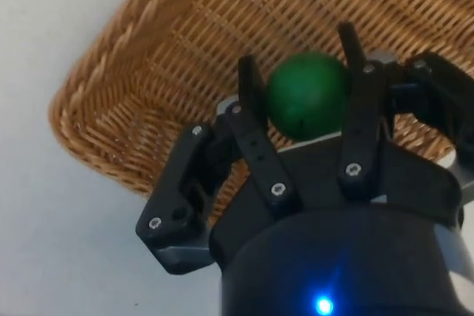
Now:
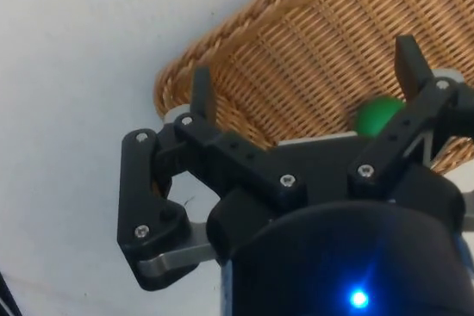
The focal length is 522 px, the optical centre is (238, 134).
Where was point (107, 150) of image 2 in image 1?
[54, 183]
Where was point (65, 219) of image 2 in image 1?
[39, 257]
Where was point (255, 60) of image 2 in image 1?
[178, 61]
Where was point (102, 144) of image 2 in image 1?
[46, 177]
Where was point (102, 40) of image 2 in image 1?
[3, 68]
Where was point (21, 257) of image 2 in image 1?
[11, 297]
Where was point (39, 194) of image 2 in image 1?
[3, 236]
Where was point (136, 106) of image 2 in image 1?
hidden
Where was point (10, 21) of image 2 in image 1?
out of view
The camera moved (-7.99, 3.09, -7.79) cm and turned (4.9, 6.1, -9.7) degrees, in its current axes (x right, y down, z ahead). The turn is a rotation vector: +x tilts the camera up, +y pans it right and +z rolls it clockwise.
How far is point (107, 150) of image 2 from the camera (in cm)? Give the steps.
In image 1: (54, 183)
Lens distortion: small
Without the rotation = (54, 183) rotated by (-4.9, -6.1, 9.7) degrees = (-23, 193)
Disparity in x = -23 - 107 = -130 px
Pixels from centre = -23 - 238 = -261 px
Depth = (focal length * move right - pixels from centre * move ahead) / disparity = (522 * (-7.99) - (-261) * (-7.79)) / (-130) = (-4170.78 - 2033.19) / (-130) = -6203.97 / (-130) = 47.7 cm
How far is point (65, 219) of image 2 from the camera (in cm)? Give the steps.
In image 1: (39, 257)
Lens distortion: small
Without the rotation = (39, 257) rotated by (-4.9, -6.1, 9.7) degrees = (-56, 269)
Disparity in x = -56 - 65 = -121 px
Pixels from centre = -56 - 238 = -294 px
Depth = (focal length * move right - pixels from centre * move ahead) / disparity = (522 * (-7.99) - (-294) * (-7.79)) / (-121) = (-4170.78 - 2290.26) / (-121) = -6461.04 / (-121) = 53.4 cm
